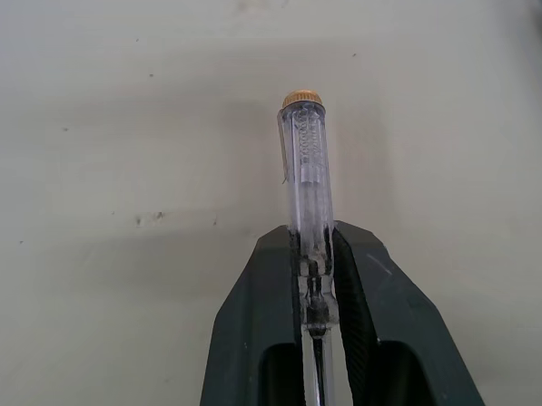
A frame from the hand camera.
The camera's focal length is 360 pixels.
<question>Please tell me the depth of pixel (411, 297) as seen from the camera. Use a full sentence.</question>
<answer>The scene depth at pixel (411, 297) is 6.5 centimeters.</answer>
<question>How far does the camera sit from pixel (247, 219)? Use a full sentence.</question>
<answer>Along the camera's viewing axis, pixel (247, 219) is 11.8 centimeters out.</answer>
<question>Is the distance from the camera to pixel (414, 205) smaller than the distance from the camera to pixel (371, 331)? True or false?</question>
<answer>False.</answer>
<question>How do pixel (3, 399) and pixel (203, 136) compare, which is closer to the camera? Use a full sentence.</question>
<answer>For pixel (3, 399) versus pixel (203, 136), closer to the camera is pixel (3, 399).</answer>
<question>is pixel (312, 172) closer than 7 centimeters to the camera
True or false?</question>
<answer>False.</answer>
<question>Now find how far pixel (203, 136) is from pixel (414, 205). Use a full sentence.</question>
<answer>In the real scene, pixel (414, 205) and pixel (203, 136) are separated by 7.9 centimeters, point to point.</answer>
